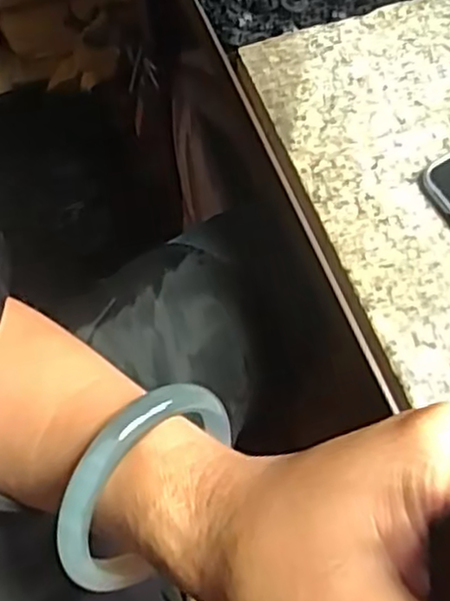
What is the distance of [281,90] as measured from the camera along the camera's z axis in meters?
0.41

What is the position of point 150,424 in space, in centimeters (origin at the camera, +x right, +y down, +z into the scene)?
(-2.4, 3.7, 23.5)

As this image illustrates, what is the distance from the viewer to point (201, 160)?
847 millimetres

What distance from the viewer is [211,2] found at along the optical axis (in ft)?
1.43

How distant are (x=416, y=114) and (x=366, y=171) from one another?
0.05 m

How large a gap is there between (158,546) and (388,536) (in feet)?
0.23

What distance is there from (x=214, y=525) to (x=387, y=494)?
0.05 m

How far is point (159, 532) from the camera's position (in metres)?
0.21

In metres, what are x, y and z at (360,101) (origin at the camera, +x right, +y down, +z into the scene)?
(0.082, -0.121, 0.404)

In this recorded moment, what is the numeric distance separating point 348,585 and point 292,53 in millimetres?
332

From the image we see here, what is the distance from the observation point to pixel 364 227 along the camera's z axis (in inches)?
14.62

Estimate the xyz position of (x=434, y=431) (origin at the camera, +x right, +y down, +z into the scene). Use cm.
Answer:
(5.1, 3.0, 17.8)

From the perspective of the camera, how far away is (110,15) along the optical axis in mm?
1200

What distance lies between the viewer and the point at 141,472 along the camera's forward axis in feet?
0.73

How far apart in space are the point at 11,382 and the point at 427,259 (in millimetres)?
214

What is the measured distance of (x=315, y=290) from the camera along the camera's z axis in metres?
0.50

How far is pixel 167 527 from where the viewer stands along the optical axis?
0.21m
